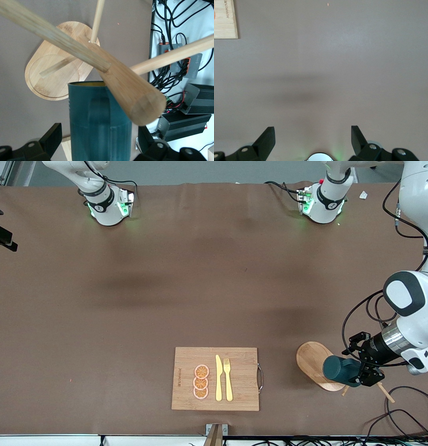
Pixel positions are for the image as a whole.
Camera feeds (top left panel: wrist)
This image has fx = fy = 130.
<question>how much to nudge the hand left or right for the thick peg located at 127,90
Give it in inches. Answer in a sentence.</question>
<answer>The side offset from the fingertips to the thick peg located at 127,90 works out to 0.9 inches right.</answer>
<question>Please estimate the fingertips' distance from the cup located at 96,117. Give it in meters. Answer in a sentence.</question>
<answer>Measured from the fingertips, the cup located at 96,117 is 0.059 meters away.</answer>
